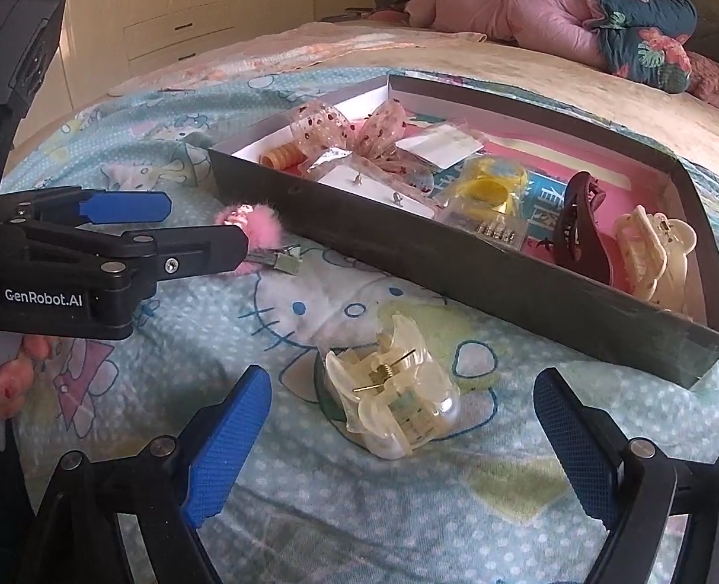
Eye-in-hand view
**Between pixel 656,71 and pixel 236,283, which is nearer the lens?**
Pixel 236,283

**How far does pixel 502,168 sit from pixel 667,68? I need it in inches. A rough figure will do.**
Around 43 in

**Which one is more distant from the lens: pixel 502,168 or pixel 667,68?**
Pixel 667,68

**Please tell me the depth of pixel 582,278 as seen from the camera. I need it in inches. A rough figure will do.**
Around 5 in

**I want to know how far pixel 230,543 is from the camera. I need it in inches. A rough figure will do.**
Around 4 in

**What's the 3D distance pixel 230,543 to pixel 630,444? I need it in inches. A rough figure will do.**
Around 5 in

